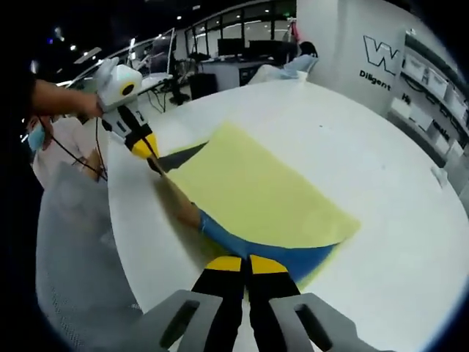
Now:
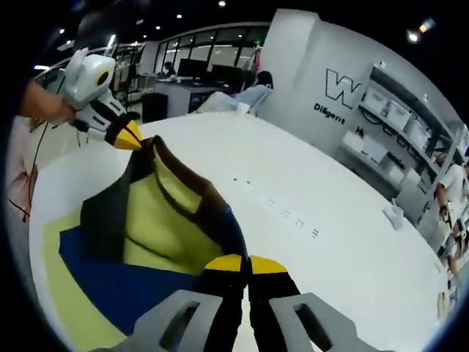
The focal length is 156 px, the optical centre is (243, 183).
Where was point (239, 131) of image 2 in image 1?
[306, 94]
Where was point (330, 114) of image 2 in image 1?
[375, 80]
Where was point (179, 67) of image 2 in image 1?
[218, 47]
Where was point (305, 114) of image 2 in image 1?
[353, 81]
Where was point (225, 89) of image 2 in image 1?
[270, 61]
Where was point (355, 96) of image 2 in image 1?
[396, 62]
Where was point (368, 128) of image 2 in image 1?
[412, 95]
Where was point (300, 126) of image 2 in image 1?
[350, 93]
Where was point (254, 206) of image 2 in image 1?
[340, 145]
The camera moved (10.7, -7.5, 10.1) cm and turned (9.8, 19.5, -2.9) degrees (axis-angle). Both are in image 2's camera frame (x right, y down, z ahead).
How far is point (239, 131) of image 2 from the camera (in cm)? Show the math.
Same point in image 1: (306, 94)
Lens distortion: too large to triangulate
Estimated depth ≈ 64.4 cm
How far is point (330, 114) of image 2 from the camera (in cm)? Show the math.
Same point in image 1: (375, 80)
Lens distortion: too large to triangulate
Estimated depth ≈ 188.7 cm
